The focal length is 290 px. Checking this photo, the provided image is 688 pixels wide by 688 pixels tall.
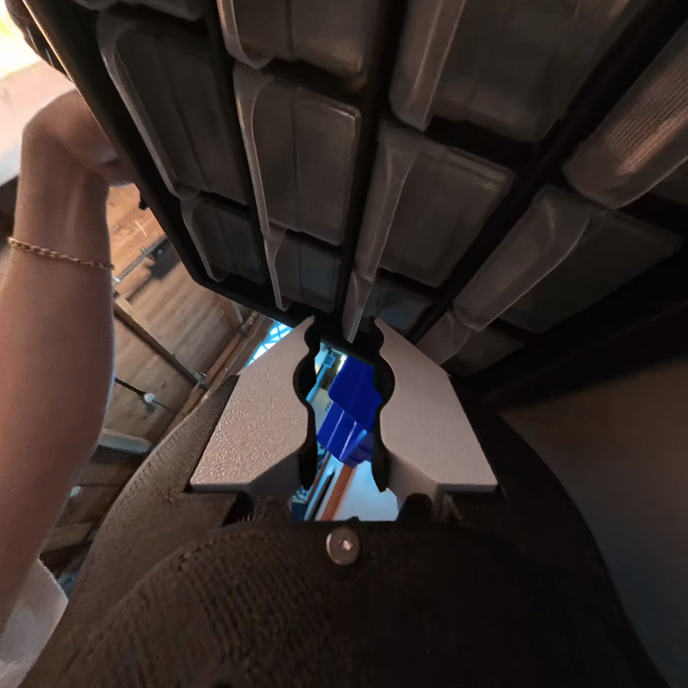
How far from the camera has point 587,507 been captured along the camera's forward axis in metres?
0.09

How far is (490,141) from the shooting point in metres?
0.07

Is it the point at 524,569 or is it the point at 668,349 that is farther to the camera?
the point at 668,349

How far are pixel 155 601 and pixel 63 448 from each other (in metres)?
0.30

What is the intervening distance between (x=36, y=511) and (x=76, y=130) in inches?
12.14

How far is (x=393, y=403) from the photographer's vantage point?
0.273 feet

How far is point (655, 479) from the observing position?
7.6 cm

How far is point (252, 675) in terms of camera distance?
37mm

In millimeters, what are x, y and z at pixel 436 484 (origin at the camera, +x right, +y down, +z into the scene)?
(20, 31, 63)

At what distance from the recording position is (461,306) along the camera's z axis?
0.385ft

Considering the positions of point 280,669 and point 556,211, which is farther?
point 556,211

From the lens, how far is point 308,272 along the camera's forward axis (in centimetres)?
15.2

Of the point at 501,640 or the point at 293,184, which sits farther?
the point at 293,184

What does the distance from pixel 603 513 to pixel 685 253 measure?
0.244ft

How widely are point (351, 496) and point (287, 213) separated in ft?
1.69

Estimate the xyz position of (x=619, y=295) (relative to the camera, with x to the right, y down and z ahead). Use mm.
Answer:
(85, -15, 89)

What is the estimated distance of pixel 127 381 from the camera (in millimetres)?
3676

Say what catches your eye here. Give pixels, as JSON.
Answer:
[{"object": "clear drawer", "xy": [428, 208]}]
